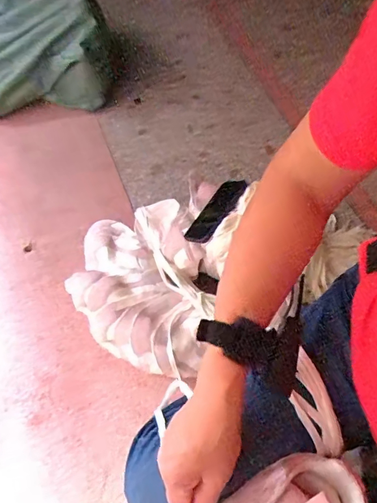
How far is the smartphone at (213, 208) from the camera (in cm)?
86.9
